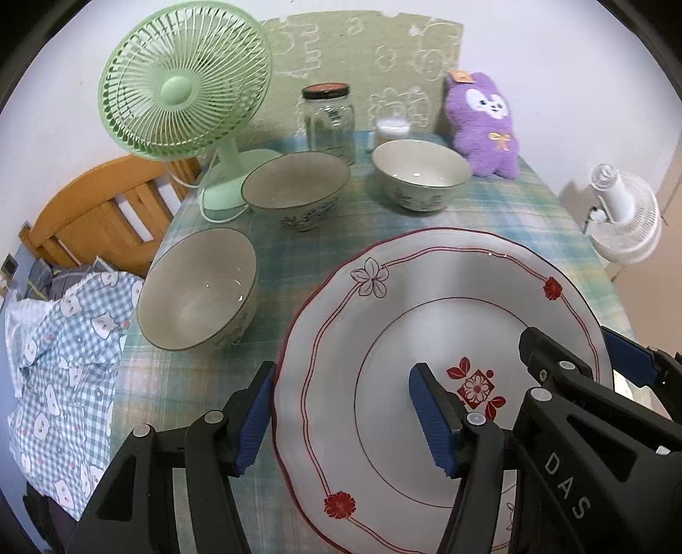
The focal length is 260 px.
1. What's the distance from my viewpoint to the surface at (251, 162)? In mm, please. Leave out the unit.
395
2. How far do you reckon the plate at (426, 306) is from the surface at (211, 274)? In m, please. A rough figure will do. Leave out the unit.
0.21
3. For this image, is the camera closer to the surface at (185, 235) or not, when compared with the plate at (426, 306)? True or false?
False.
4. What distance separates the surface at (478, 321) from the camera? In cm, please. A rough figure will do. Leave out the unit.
13
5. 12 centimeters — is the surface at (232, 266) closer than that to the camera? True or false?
False.
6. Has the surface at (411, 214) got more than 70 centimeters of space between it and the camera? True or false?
False.
